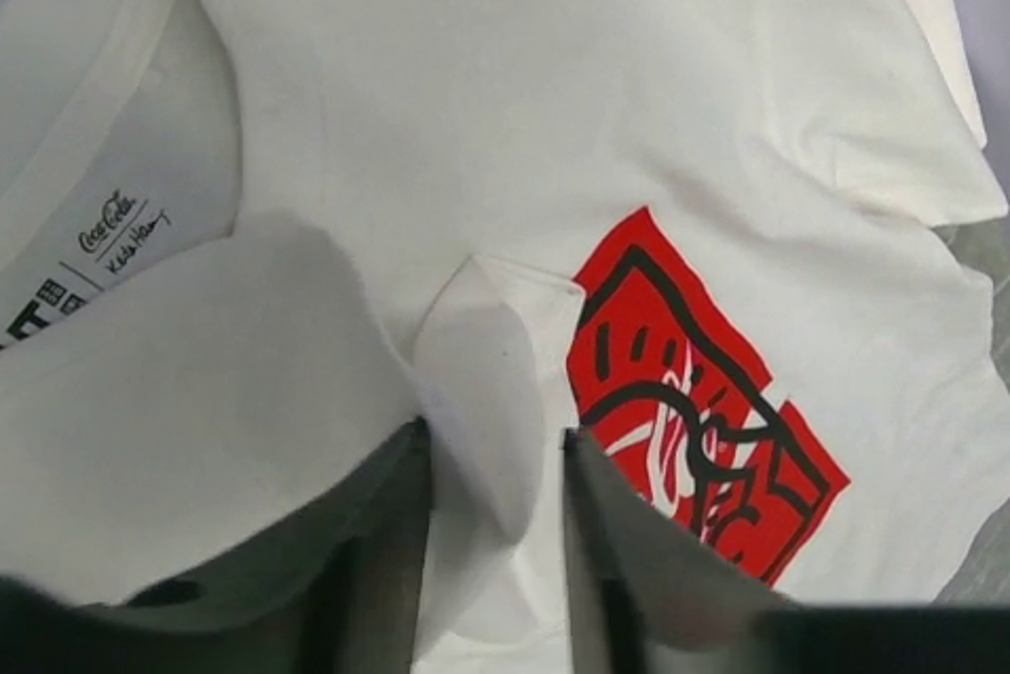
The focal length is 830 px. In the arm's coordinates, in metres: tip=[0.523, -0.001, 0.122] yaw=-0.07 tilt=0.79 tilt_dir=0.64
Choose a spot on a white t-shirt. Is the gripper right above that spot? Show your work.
White t-shirt: at (605, 87)
Going straight down, the gripper lands at: (294, 302)
Error right in the picture ≈ 0.111 m
Error up in the picture ≈ 0.049 m
Picture right, in the arm's axes = (cos(yaw), sin(yaw)) = (cos(-0.07), sin(-0.07)) = (0.998, -0.070)
Picture up, in the arm's axes = (-sin(yaw), cos(yaw)) = (0.070, 0.998)
Move = error right * picture right + error up * picture up = 0.111 * (0.998, -0.070) + 0.049 * (0.070, 0.998) = (0.114, 0.041) m
New position = tip + move = (0.523, -0.001) + (0.114, 0.041) = (0.637, 0.040) m
Distance to move = sqrt(0.114^2 + 0.041^2) = 0.121 m
Lined up (within 0.02 m)? 0.121 >= 0.02, so no
